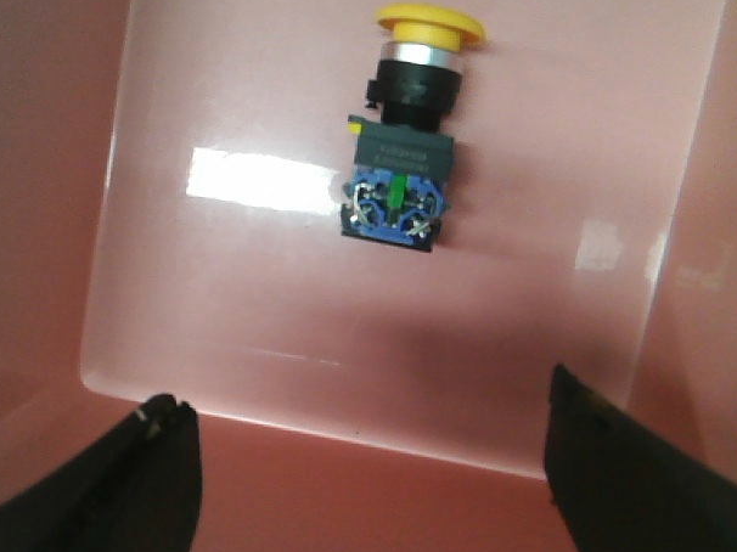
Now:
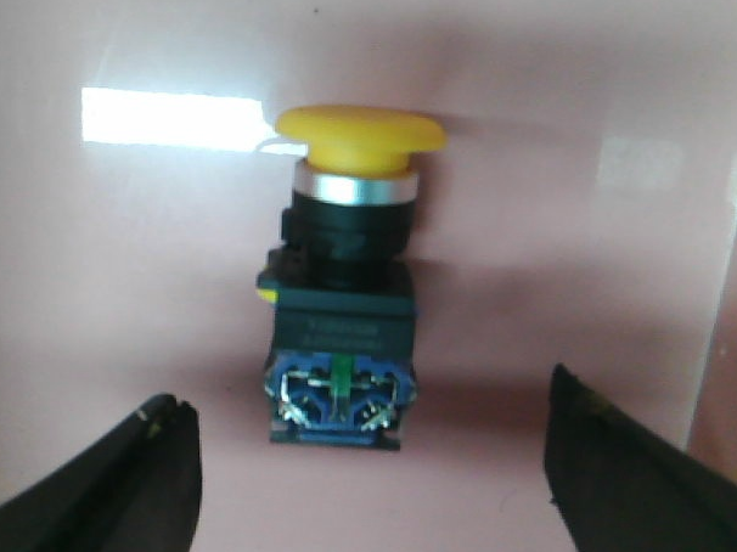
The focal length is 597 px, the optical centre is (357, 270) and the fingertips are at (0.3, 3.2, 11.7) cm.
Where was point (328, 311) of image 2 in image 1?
[394, 141]
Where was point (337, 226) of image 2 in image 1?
[408, 78]
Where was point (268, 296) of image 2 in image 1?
[354, 128]
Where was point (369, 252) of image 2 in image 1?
[427, 101]
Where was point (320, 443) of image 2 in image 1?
[375, 239]
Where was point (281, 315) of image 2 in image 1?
[362, 140]
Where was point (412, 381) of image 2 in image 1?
[445, 200]
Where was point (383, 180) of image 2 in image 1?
[443, 51]
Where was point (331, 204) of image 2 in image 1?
[405, 63]
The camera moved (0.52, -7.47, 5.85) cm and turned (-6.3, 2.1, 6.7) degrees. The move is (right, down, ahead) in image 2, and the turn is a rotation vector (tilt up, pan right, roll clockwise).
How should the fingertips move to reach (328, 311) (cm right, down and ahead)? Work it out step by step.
Same point in image 1: (394, 141)
Lens distortion: small
Corrected for the turn = (394, 141) rotated by (6.3, -2.1, -6.7) degrees = (353, 68)
Shift in y = 68 − 311 = -243 px
Pixels from centre = 68 − 270 = -202 px
Depth = (focal length × move down − pixels from centre × move ahead) ÷ shift = (597 × (-7.47) − (-202) × 5.85) ÷ (-243) = (-4459.59 − (-1181.7)) ÷ (-243) = -3277.89 ÷ (-243) = 13.5 cm
Right of the camera = (x − centre x) × depth ÷ focal length = (328 − 357) × 13.5 ÷ 597 = -0.7 cm
Down from the camera = (y − centre y) × depth ÷ focal length = (311 − 270) × 13.5 ÷ 597 = 0.9 cm
From the fingertips = (right, down, depth) − fingertips = (-0.7, 0.9, 13.5) − (0.3, 3.2, 11.7) = (-1.0, -2.3, 1.8) cm
Would the fingertips close on that exact spot? no
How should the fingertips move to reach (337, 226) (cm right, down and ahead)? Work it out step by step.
Same point in image 1: (408, 78)
Lens distortion: small
Corrected for the turn = (408, 78) rotated by (6.3, -2.1, -6.7) degrees = (360, 0)
Shift in y = 0 − 226 = -226 px
Pixels from centre = 0 − 270 = -270 px
Depth = (focal length × move down − pixels from centre × move ahead) ÷ shift = (597 × (-7.47) − (-270) × 5.85) ÷ (-226) = (-4459.59 − (-1579.5)) ÷ (-226) = -2880.09 ÷ (-226) = 12.7 cm
Right of the camera = (x − centre x) × depth ÷ focal length = (337 − 357) × 12.7 ÷ 597 = -0.4 cm
Down from the camera = (y − centre y) × depth ÷ focal length = (226 − 270) × 12.7 ÷ 597 = -0.9 cm
From the fingertips = (right, down, depth) − fingertips = (-0.4, -0.9, 12.7) − (0.3, 3.2, 11.7) = (-0.7, -4.1, 1.0) cm
Would the fingertips close on that exact spot? no
